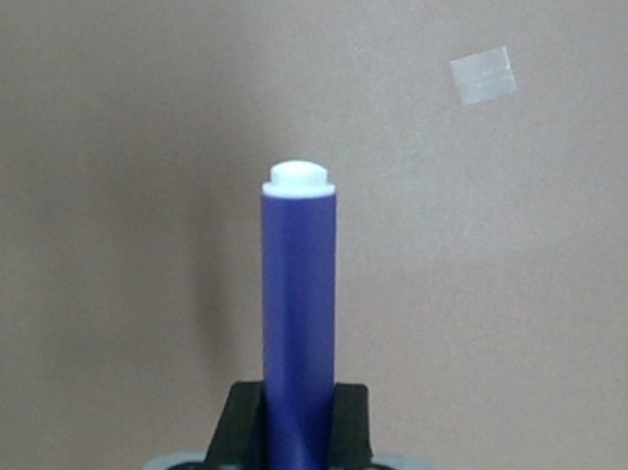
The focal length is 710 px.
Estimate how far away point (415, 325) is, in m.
0.366
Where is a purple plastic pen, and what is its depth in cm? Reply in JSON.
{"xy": [296, 195], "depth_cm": 14.6}
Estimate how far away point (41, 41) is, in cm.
34.9
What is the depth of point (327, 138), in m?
0.357
